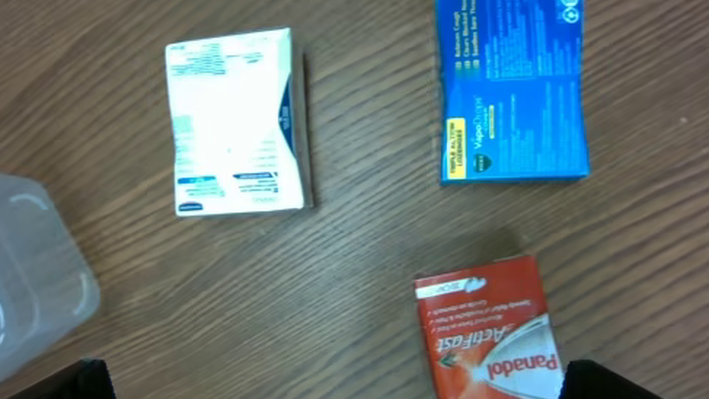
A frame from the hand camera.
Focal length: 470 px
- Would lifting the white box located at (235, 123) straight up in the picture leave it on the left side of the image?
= yes
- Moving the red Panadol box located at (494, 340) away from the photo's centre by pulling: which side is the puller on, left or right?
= right
